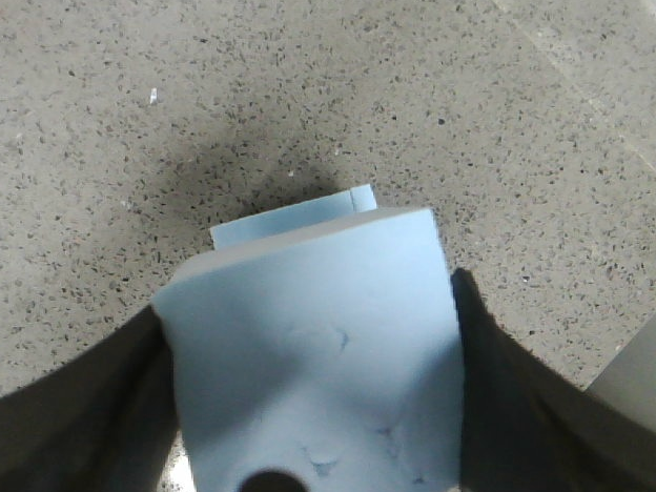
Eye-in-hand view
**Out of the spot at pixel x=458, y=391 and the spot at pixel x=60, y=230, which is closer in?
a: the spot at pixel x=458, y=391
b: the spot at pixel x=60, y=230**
a

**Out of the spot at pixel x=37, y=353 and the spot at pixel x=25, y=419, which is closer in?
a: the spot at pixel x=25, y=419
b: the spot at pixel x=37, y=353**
a

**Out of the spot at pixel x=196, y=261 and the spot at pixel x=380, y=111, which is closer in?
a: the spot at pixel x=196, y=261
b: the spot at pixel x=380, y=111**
a

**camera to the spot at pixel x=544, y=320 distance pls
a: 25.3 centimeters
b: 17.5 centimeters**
a

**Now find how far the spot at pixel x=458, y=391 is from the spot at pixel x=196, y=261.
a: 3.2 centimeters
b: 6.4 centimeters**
b

